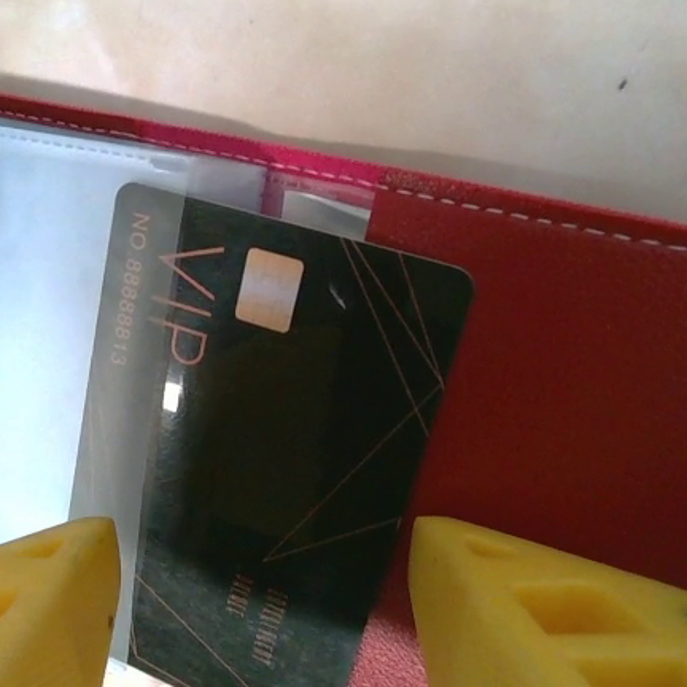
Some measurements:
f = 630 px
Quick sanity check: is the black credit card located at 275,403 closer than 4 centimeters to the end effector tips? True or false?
True.
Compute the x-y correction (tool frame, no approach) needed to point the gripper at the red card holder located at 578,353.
Right: 4.1 centimeters, then up: 3.2 centimeters.
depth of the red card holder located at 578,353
~8.1 centimeters.
